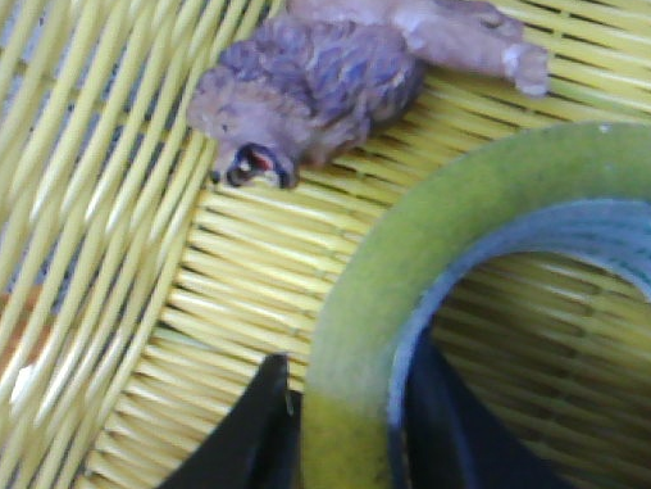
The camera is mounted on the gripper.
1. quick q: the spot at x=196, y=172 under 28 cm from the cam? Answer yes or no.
Yes.
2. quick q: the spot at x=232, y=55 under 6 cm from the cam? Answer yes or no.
No.
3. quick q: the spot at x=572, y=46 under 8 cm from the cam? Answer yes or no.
No.
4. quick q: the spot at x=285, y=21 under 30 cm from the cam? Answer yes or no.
Yes.
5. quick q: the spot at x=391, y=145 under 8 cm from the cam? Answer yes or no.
No.
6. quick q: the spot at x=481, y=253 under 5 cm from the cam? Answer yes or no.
No.
